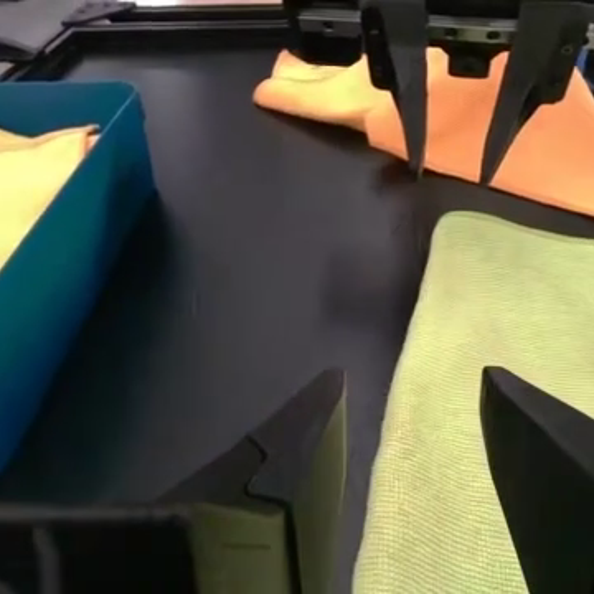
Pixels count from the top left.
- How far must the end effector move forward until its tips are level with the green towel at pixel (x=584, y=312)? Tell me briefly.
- 6.3 inches more.
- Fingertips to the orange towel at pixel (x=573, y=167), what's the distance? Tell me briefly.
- Looks like 11.3 inches.
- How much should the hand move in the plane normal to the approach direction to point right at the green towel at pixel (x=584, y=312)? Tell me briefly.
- Shift 4.0 inches right and 1.7 inches down.
